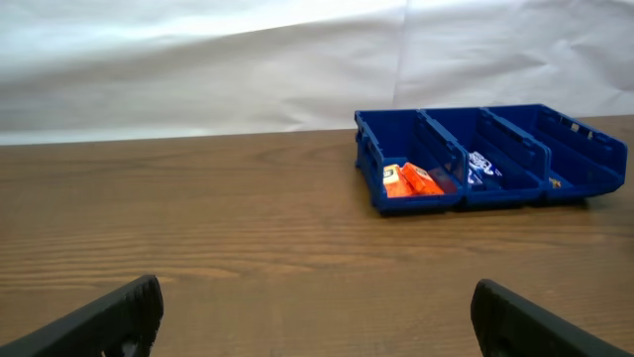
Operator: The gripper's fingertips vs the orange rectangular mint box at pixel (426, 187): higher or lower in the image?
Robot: lower
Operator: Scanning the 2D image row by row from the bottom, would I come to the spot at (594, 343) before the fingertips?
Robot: yes
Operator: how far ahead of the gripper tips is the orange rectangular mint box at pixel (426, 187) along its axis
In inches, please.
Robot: 10.9 inches
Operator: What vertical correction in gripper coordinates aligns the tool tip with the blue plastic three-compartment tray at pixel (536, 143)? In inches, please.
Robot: down 2.2 inches
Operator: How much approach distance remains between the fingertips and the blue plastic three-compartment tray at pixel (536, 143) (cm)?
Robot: 30.0 centimetres
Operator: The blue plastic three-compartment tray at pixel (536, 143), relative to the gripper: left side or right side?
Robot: right
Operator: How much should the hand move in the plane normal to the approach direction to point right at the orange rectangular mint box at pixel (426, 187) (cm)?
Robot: right 12.2 centimetres; down 10.7 centimetres
